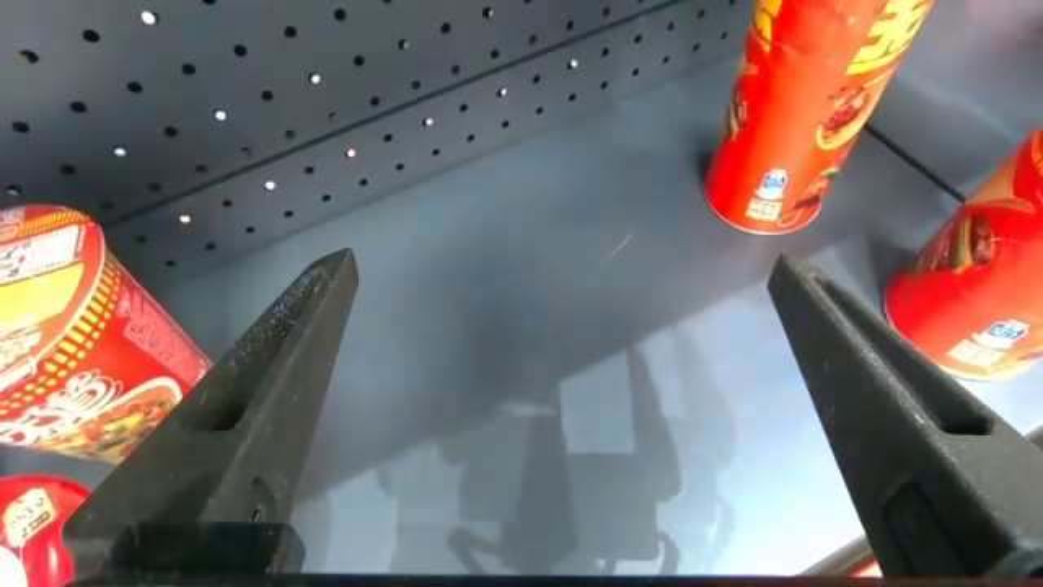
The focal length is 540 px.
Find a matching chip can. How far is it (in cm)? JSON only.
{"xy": [827, 46], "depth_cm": 21.0}
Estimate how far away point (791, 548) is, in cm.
22.0
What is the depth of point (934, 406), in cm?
8.5
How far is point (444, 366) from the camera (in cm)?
27.6
